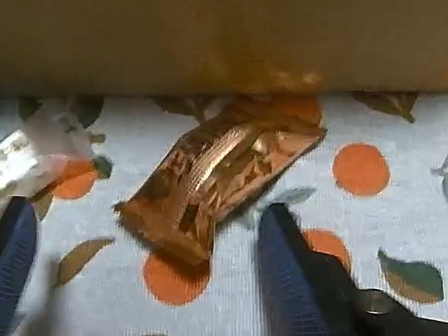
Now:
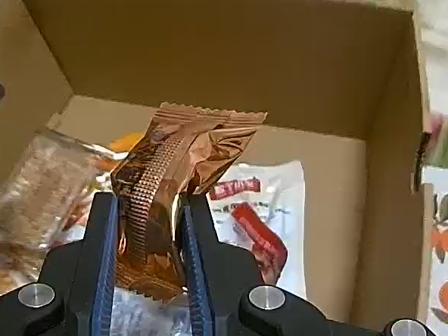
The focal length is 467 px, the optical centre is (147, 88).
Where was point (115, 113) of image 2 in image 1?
out of view
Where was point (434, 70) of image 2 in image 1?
out of view
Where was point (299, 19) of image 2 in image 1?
out of view
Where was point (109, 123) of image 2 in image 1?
out of view
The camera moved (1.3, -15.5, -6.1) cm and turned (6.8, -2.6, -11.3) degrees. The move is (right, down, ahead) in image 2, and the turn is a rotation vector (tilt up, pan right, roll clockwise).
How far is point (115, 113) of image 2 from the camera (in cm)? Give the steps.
In image 1: out of view, so can't triangulate
Estimated depth ≈ 41.5 cm
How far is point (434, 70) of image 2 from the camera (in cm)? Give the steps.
In image 1: out of view, so can't triangulate
Estimated depth ≈ 42.2 cm
